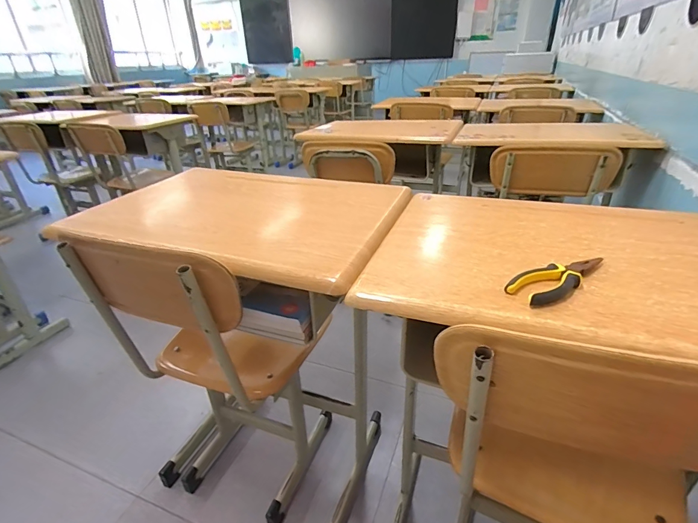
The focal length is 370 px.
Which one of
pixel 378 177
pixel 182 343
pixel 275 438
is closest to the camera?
pixel 182 343

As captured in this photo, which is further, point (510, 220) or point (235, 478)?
point (235, 478)

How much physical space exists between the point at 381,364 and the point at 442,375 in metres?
0.849

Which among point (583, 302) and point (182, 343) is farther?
point (182, 343)

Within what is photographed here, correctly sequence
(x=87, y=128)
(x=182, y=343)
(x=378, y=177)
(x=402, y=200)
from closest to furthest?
(x=402, y=200) → (x=182, y=343) → (x=378, y=177) → (x=87, y=128)

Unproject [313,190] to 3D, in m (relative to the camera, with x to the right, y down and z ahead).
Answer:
(-0.081, -0.159, 0.834)

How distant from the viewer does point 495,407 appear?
432 mm

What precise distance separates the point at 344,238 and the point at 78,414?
123.8cm

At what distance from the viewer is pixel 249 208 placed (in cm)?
74.5

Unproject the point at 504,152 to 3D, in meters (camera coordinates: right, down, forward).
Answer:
(0.489, -0.343, 1.168)

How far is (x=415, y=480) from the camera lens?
1034 mm

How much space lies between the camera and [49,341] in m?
1.559

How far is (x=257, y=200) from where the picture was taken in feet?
2.631

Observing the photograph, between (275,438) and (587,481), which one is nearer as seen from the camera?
(587,481)

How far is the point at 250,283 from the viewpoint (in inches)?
27.70

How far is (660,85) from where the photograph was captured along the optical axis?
1.221 m

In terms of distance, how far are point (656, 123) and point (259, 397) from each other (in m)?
1.480

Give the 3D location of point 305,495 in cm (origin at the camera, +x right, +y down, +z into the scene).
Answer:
(-11.7, 63.4, 100.4)

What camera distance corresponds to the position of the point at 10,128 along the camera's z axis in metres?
2.096

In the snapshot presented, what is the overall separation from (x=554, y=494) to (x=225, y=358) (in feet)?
1.829

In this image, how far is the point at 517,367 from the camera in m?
0.378

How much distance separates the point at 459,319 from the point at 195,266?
0.357m

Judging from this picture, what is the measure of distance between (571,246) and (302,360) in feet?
1.951
